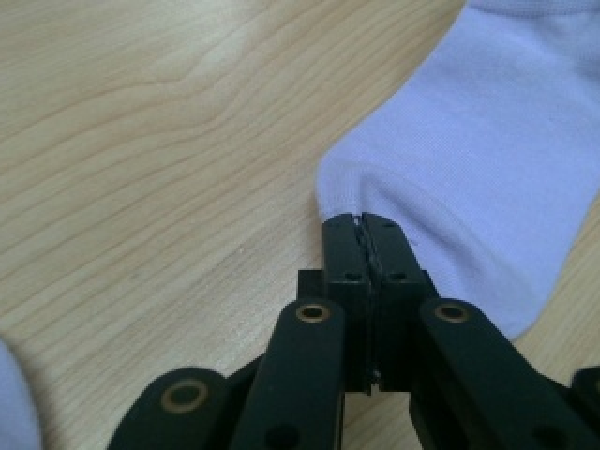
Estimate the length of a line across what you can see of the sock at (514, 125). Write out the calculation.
Actual size ≈ 8.0 cm
Edge pixels: (425, 63), (598, 184)
Apparent size = √((598 - 425)² + (184 - 63)²) = 211 px
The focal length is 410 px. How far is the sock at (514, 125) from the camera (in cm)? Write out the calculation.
Depth = focal length · actual size / apparent size = 410 · 8.0 / 211 = 15.5 cm
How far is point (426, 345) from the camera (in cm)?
6.7
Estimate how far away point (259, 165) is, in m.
0.14
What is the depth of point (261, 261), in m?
0.13
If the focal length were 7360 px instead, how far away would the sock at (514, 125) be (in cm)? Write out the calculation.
Depth = focal length · actual size / apparent size = 7360 · 8.0 / 211 = 279.1 cm
